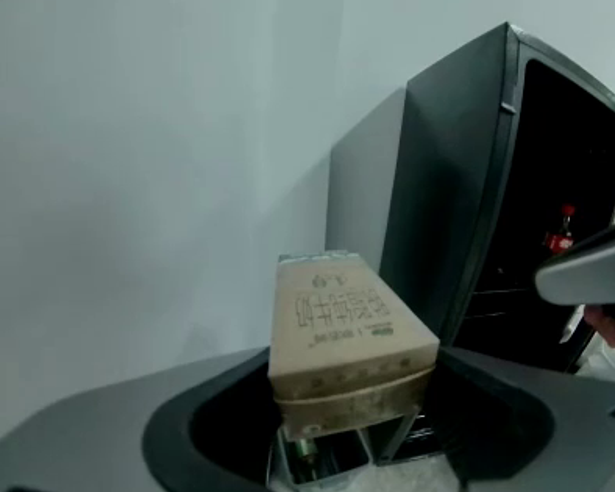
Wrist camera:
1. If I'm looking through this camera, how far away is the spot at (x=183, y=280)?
~260 mm.
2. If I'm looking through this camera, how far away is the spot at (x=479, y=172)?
~235 mm.
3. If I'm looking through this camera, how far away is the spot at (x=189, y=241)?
~269 mm.
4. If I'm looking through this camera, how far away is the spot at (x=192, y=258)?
~277 mm.
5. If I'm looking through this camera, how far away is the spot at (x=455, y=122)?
~284 mm.
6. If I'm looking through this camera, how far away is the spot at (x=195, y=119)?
~242 mm.
